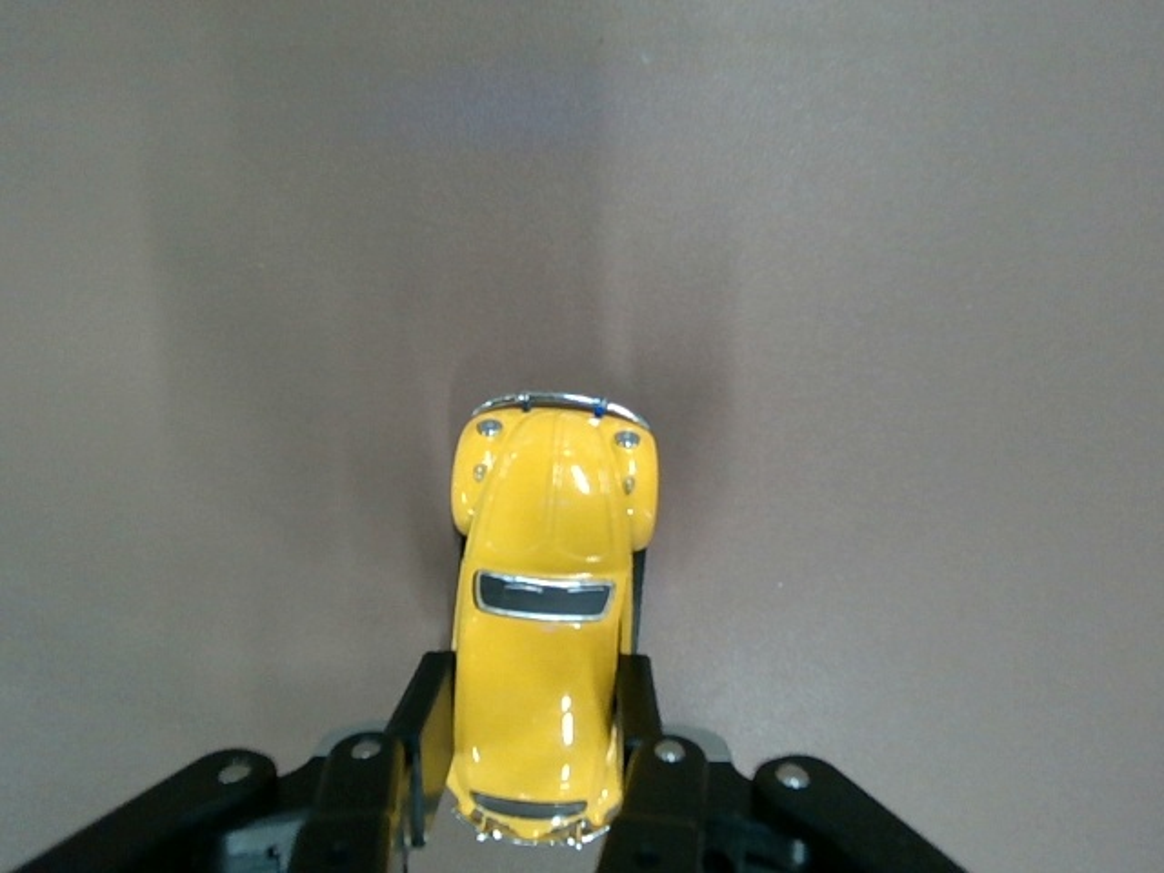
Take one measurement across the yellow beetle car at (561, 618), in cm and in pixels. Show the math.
True size ≈ 3.9 cm
Edge pixels: (457, 610), (637, 625)
Apparent size = √((637 − 457)² + (625 − 610)²) = 181 px
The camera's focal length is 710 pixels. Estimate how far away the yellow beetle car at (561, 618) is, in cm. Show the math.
Depth = focal length × true size / apparent size = 710 × 3.9 / 181 = 15.3 cm
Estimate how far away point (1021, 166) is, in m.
0.165
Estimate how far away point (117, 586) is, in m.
0.188
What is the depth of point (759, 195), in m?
0.168
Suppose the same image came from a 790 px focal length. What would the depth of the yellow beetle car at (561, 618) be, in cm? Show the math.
Depth = focal length × true size / apparent size = 790 × 3.9 / 181 = 17.0 cm
